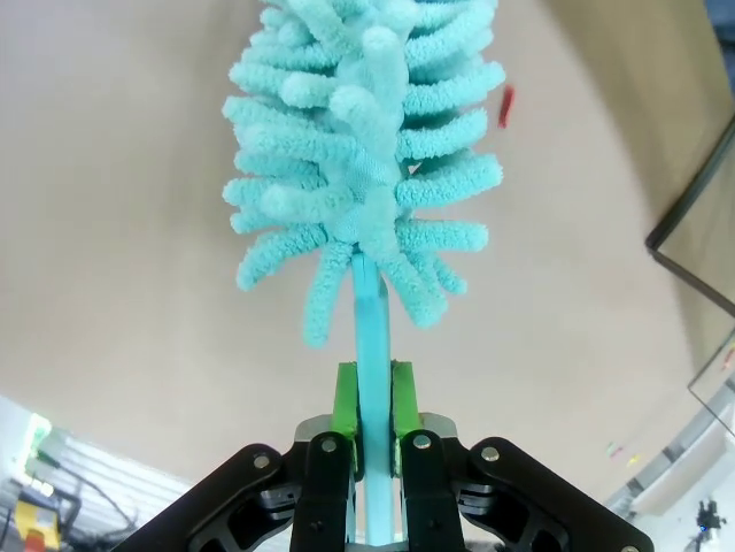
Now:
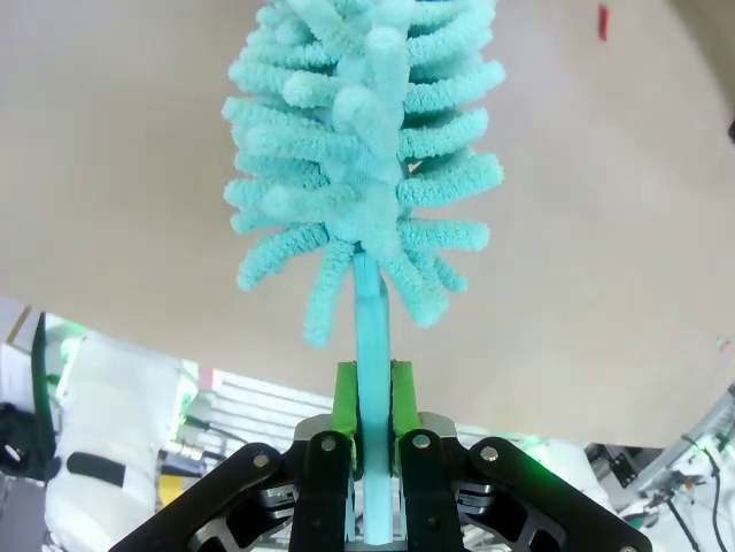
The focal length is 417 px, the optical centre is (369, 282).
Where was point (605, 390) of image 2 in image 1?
hidden
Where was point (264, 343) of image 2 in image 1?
[90, 403]
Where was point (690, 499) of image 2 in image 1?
out of view
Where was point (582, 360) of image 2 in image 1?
hidden
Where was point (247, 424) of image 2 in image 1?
[100, 469]
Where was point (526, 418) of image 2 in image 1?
hidden
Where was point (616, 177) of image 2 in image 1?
[497, 282]
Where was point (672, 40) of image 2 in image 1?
[593, 135]
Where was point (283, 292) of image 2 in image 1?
[106, 356]
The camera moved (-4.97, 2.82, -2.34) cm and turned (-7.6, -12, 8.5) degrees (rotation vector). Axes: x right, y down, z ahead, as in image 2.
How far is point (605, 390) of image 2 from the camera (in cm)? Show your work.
Same point in image 1: hidden, so can't triangulate
Estimated depth: about 45.6 cm
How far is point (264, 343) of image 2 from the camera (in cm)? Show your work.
Same point in image 1: (90, 403)
Lens distortion: too large to triangulate
Estimated depth: about 30.5 cm
